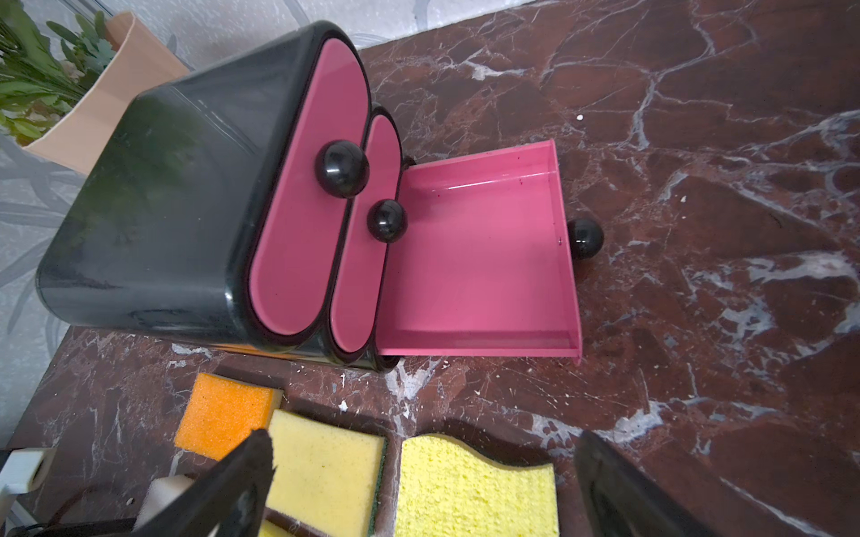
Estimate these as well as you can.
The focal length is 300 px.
[request] For my lab report, what is the width of the black knob near (341, 159)? Answer in a sentence.
[reply] From the image, the width of the black knob near (341, 159) is estimated at 0.029 m.
[request] Which one is closer to the lens, the black knob near (341, 159) or the yellow sponge near (464, 495), in this image? Answer in a sentence.
[reply] Comparing the black knob near (341, 159) with the yellow sponge near (464, 495), the nearer to the camera is the black knob.
